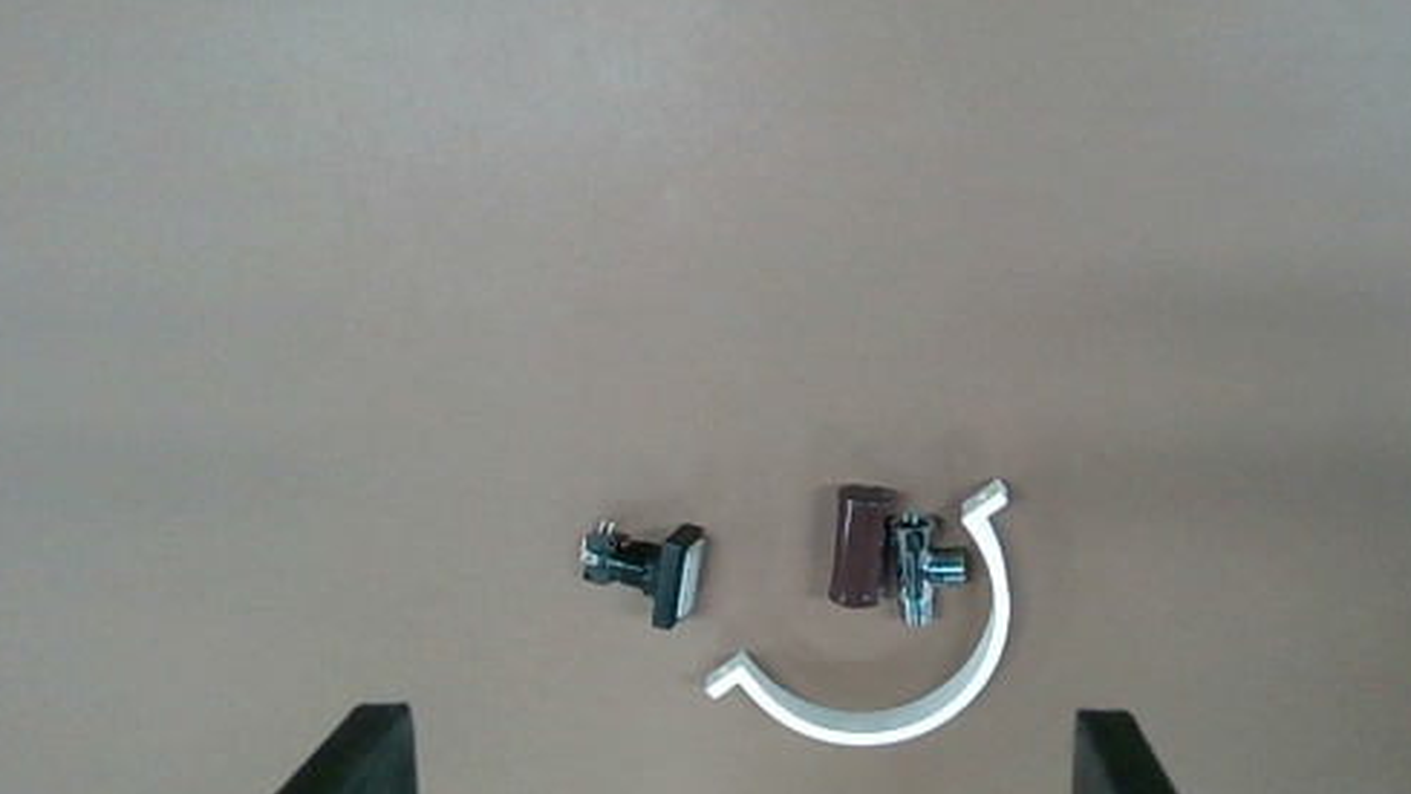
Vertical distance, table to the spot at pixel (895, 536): 1.7 centimetres.
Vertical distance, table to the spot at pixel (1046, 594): 0.0 centimetres.
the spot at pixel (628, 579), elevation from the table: 1.9 centimetres.
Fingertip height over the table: 44.1 centimetres.
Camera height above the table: 59.0 centimetres.
